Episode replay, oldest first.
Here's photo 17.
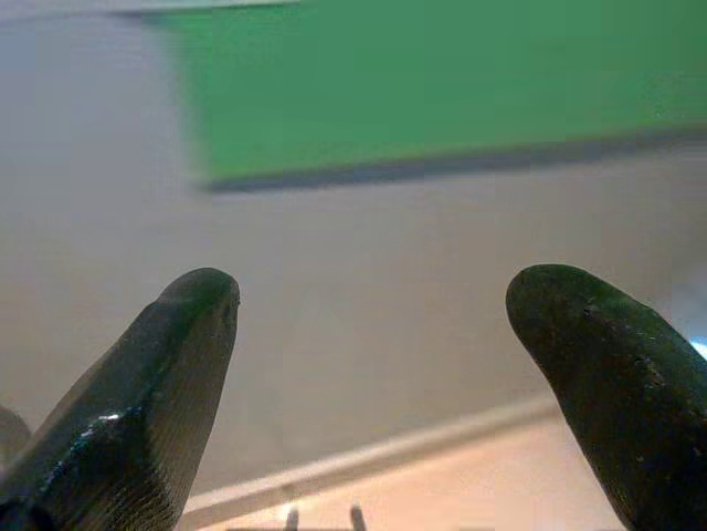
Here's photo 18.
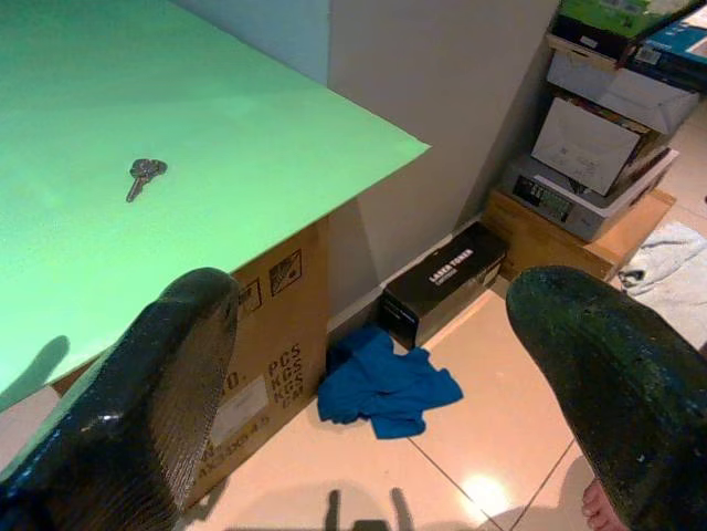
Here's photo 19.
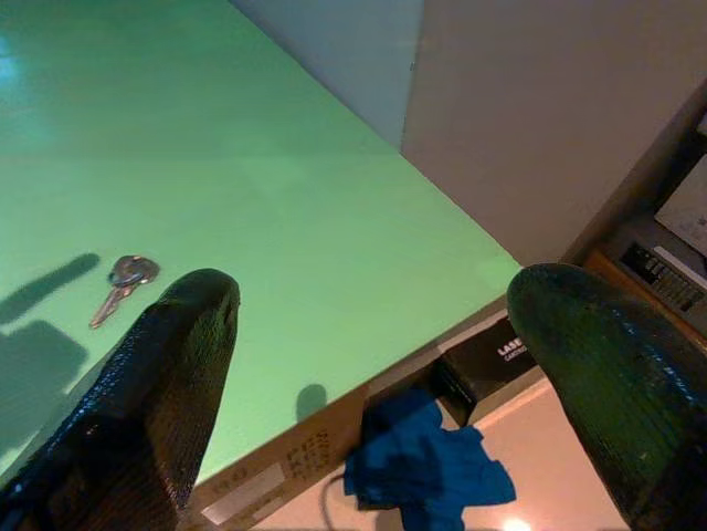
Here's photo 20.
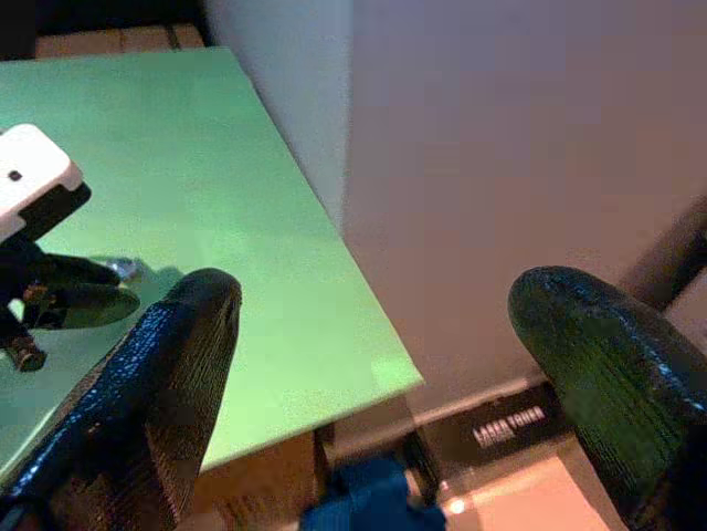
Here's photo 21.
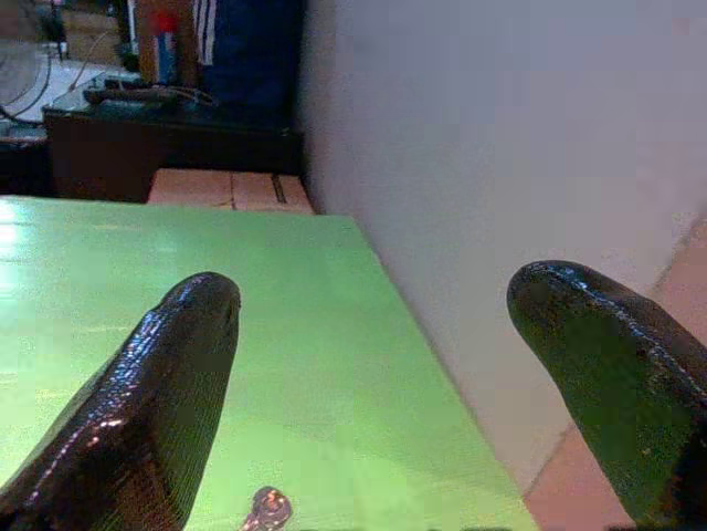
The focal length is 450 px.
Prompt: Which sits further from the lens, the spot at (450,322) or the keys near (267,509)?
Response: It's the spot at (450,322).

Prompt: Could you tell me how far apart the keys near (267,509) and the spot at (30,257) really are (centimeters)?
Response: Roughly 34.6 cm.

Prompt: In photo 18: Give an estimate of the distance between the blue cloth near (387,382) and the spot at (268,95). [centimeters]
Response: Somewhere around 55.7 cm.

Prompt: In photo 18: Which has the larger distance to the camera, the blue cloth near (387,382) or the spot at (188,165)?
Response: The blue cloth near (387,382) is further away.

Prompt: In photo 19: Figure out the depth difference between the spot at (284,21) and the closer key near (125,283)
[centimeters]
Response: 18.3 cm, approximately.

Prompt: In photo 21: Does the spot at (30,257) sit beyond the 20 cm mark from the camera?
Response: yes

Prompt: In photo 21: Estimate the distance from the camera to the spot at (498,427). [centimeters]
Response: About 31.9 cm from the camera.

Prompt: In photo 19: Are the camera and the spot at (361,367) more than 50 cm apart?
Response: no

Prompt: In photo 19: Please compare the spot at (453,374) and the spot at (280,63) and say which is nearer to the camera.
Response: Should be the spot at (280,63).

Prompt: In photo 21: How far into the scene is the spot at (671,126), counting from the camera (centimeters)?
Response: Looks like 20.6 cm.

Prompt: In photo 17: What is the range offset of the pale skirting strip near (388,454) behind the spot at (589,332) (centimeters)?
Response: by 73.1 cm

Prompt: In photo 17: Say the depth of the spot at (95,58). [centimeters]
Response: It's 24.3 cm away.

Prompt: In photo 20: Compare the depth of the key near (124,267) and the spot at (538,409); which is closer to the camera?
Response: That would be the key near (124,267).

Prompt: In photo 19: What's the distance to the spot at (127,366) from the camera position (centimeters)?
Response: The camera is 6.3 cm from the spot at (127,366).

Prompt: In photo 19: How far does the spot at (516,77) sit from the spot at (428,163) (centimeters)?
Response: Best guess: 9.9 cm.

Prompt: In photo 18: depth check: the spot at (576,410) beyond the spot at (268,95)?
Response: no

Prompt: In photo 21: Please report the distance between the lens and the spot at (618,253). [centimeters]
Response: It's roughly 23.0 cm from the lens.

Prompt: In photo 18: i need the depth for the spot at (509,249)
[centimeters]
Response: That's 99.7 cm.

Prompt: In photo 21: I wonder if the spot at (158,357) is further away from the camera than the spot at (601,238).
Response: no

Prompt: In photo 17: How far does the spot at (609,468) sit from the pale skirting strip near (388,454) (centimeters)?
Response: roughly 80.0 cm

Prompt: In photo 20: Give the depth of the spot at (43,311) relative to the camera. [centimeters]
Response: That's 23.7 cm.

